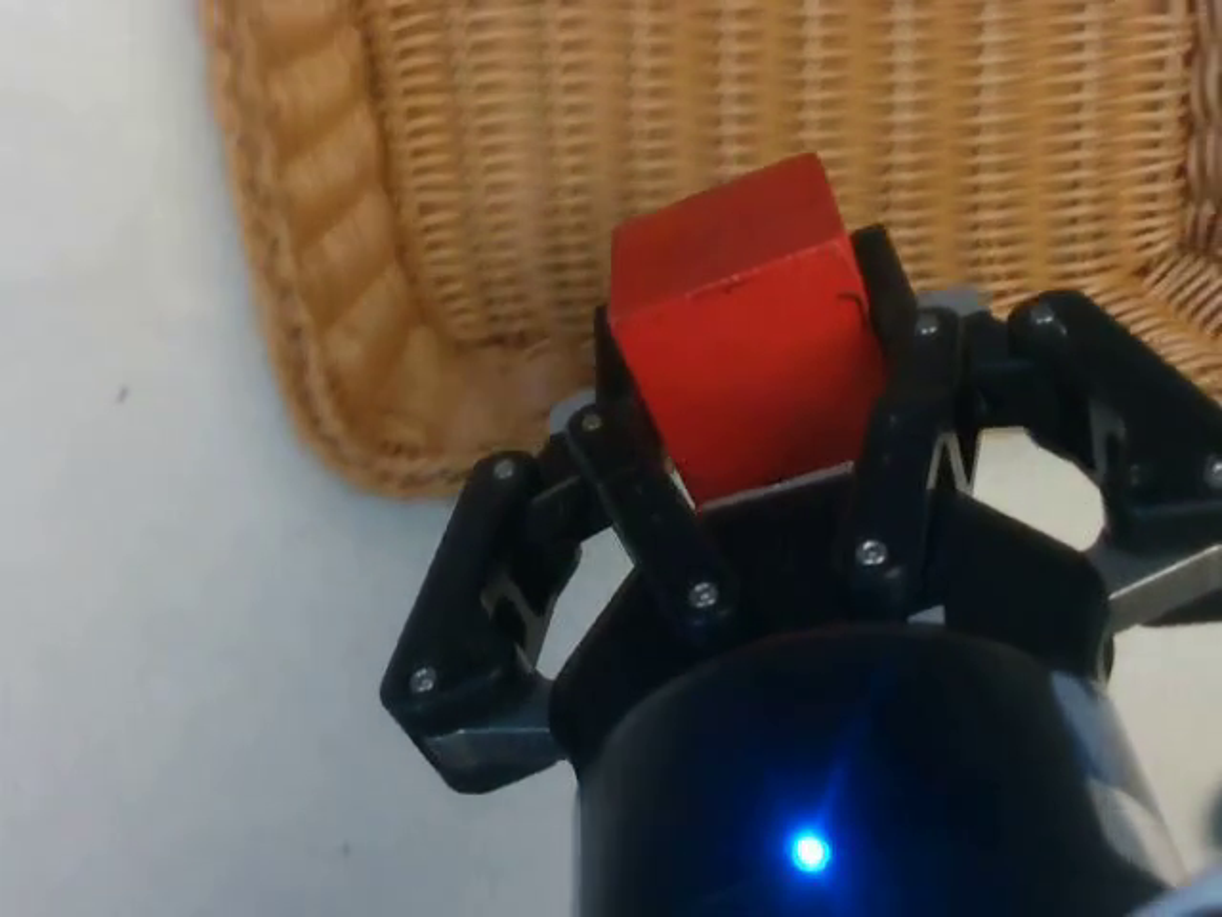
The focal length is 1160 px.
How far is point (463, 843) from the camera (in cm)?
44.5
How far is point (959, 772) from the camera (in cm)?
10.7
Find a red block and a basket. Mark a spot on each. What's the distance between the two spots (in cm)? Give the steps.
Red block: at (770, 335), depth ~ 19.0 cm
Basket: at (440, 157), depth ~ 34.5 cm
Offset in the image plane ~ 10.5 cm
Depth offset = 34.5 - 19.0 = 15.5 cm
Total distance = sqrt(offset in the image plane**2 + depth offset**2) = sqrt(10.5**2 + 15.5**2) = 18.7 cm
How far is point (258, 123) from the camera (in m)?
0.290
